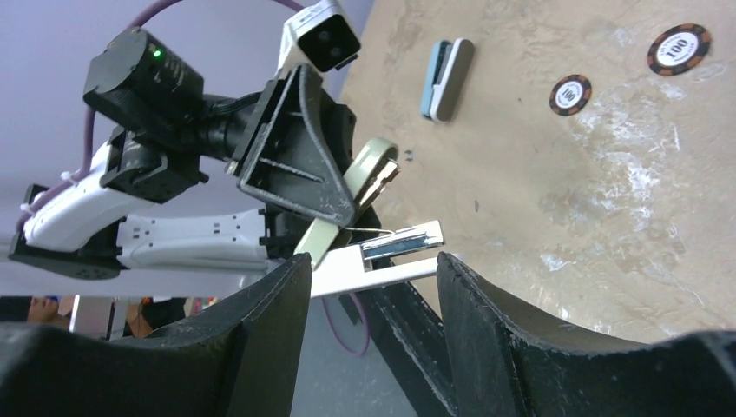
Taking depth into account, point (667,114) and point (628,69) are 0.055 m apart.
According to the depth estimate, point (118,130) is 0.359 m from the camera.
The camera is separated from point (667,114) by 0.297 m.
